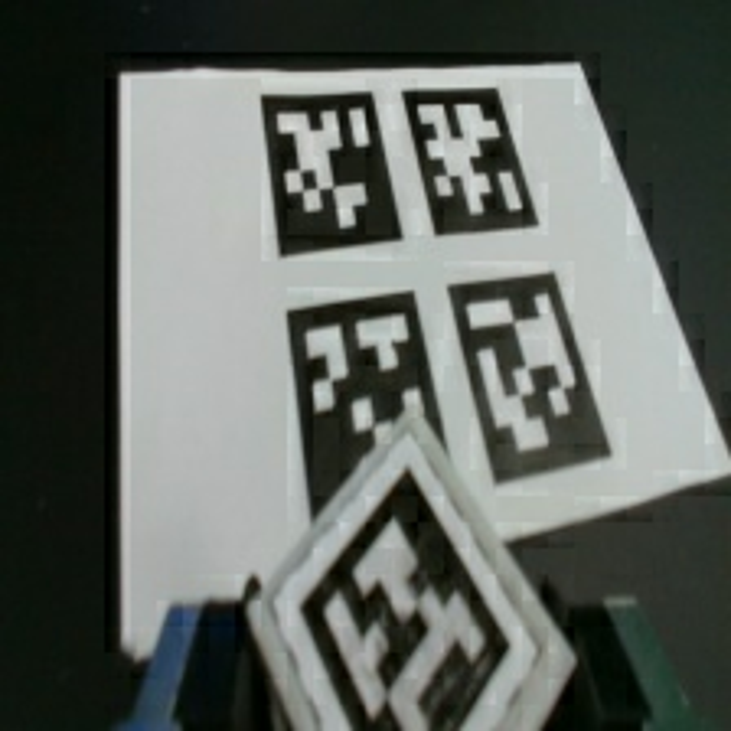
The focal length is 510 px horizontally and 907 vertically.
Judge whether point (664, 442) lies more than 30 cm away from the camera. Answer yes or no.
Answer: no
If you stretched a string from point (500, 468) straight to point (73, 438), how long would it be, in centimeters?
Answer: They're about 13.2 cm apart.
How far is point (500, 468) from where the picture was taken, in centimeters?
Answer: About 17.2 cm.
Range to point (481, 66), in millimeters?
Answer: It's about 243 mm away.
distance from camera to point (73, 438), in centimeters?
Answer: Depth: 14.9 cm.
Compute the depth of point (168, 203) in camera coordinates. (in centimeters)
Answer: That's 18.3 cm.
